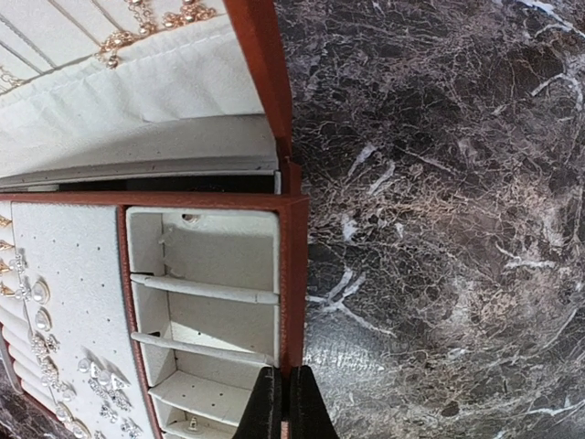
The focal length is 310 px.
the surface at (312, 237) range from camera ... 18 cm
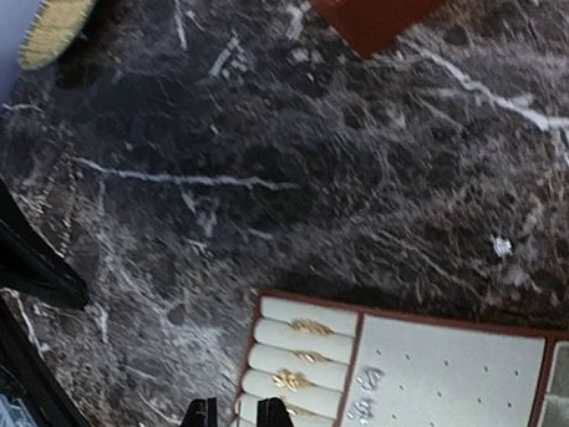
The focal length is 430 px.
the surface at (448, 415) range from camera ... 17 cm
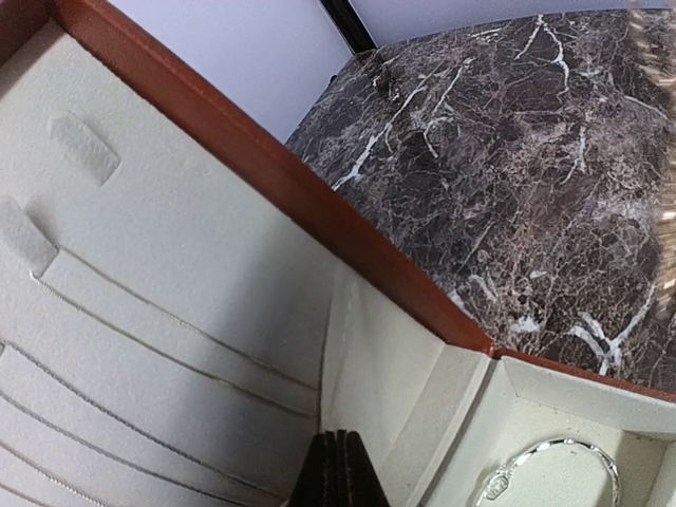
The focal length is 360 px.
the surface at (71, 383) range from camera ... 7 cm
